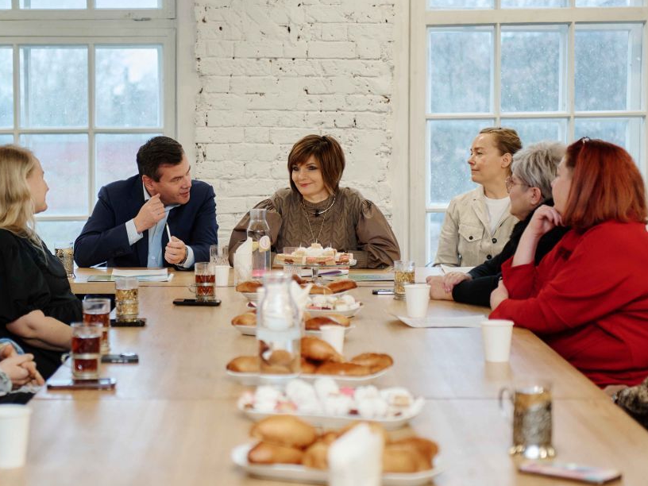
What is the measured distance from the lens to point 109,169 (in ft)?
18.9

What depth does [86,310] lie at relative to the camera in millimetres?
2263

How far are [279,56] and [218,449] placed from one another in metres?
4.19

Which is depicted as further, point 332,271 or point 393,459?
point 332,271

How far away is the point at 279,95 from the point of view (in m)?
5.59

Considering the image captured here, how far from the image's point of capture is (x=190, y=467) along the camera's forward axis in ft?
5.02

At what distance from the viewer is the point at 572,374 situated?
2273 mm

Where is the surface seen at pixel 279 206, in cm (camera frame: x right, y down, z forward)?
(-22, -18, 493)

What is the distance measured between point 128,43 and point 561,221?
11.0ft

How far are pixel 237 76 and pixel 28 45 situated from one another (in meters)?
1.24

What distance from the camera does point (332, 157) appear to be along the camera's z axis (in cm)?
486

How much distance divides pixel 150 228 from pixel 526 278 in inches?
84.2

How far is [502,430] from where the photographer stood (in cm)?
177

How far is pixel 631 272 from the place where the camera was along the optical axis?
9.10 feet

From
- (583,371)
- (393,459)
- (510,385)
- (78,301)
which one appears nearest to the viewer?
(393,459)

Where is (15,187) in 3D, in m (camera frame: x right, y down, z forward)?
(-1.02, -0.19, 3.30)

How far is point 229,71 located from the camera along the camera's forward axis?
5.58m

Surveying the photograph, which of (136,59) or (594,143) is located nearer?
(594,143)

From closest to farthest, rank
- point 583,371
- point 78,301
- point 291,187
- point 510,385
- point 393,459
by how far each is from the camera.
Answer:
1. point 393,459
2. point 510,385
3. point 583,371
4. point 78,301
5. point 291,187

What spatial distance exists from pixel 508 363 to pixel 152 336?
95 cm

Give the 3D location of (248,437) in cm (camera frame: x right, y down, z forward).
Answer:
(-12, 32, 168)

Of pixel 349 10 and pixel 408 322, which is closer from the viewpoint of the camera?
pixel 408 322

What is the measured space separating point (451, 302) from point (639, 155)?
2.76 metres
